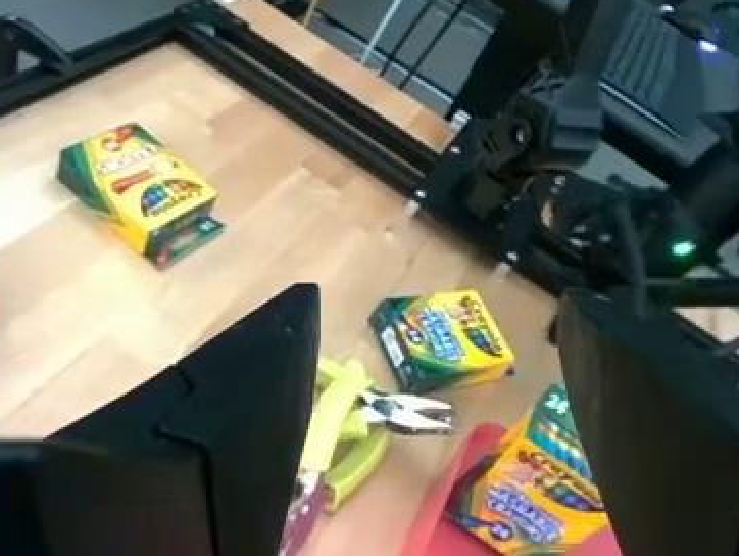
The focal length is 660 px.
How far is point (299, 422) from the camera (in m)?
0.091
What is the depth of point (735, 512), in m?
0.062
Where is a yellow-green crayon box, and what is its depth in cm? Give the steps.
Pixel: (444, 344)
Edge pixels: (434, 295), (449, 384)
Size in the image = √((449 - 434)² + (384 - 295)²) = 90 px
Real size ≈ 7.5 cm
Depth = focal length · real size / size in the image = 660 · 7.5 / 90 = 55.0 cm
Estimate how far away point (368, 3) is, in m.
3.123
